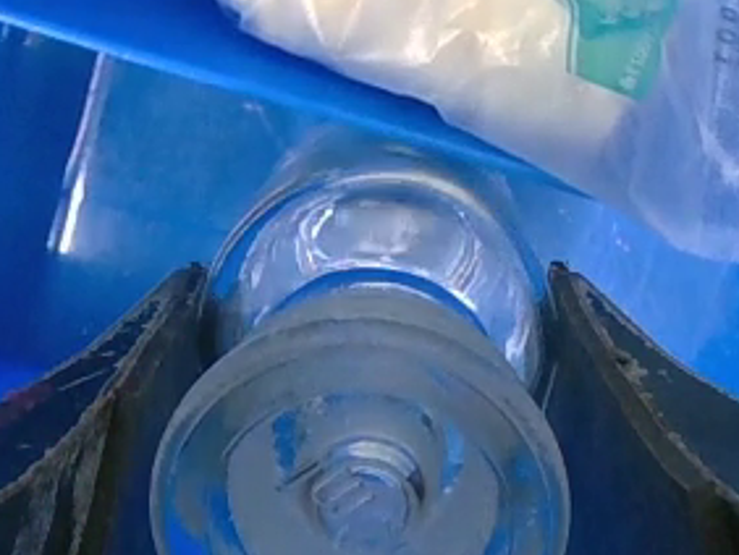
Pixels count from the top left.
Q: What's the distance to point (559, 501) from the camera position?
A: 10.5 cm
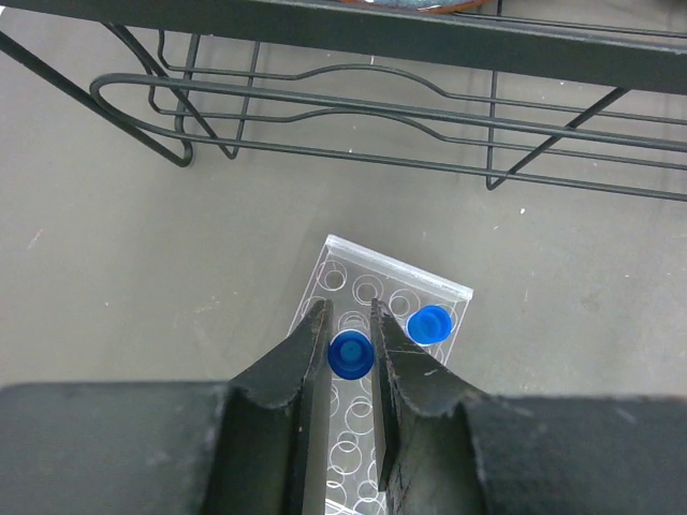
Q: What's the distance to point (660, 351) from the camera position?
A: 22.6 cm
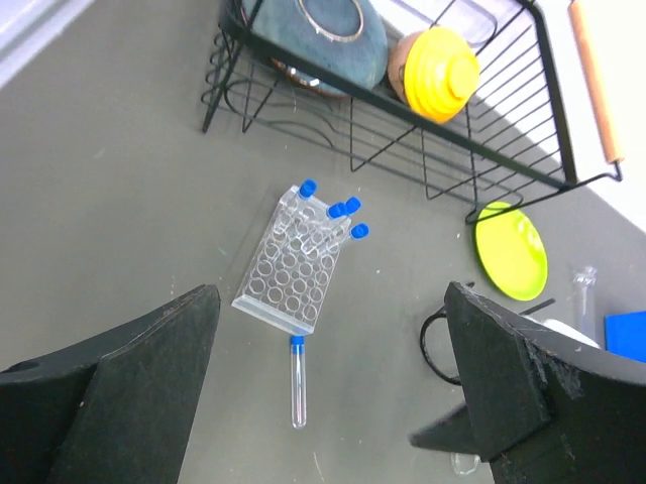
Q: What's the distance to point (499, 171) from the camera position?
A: 65.5 cm
